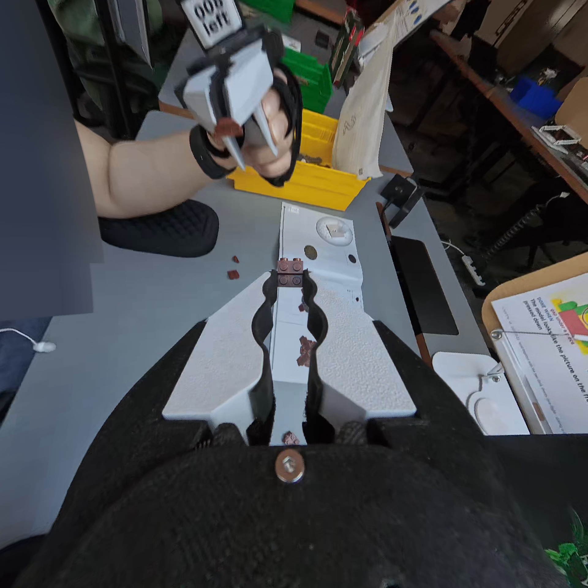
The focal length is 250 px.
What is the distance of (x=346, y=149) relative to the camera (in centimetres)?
53.4

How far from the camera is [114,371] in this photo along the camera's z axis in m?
0.32

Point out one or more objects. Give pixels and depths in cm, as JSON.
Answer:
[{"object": "clipboard", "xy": [540, 350], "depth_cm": 31.0}, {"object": "table", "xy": [184, 300], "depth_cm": 38.7}, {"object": "yellow bin", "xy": [305, 184], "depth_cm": 52.9}, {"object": "white sheet", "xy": [331, 270], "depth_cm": 48.8}]

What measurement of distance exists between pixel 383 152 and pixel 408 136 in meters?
2.53

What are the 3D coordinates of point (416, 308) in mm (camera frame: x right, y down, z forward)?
(256, 31, 516)

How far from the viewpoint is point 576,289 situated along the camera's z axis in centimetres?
30.4

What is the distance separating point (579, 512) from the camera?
0.19m

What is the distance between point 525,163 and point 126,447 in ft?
7.41

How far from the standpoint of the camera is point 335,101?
0.89 meters

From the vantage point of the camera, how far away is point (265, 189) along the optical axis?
538 millimetres

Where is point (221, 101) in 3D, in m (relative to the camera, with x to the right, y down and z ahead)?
(-0.043, -0.113, 0.145)

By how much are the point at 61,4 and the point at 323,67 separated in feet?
2.38

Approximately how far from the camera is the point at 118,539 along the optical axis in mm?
41

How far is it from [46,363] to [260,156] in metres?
0.35

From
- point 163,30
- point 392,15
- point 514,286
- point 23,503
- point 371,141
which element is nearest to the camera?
point 23,503

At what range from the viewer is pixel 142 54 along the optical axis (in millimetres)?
524

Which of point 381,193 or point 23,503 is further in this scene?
point 381,193

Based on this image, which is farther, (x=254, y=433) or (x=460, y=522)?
(x=254, y=433)
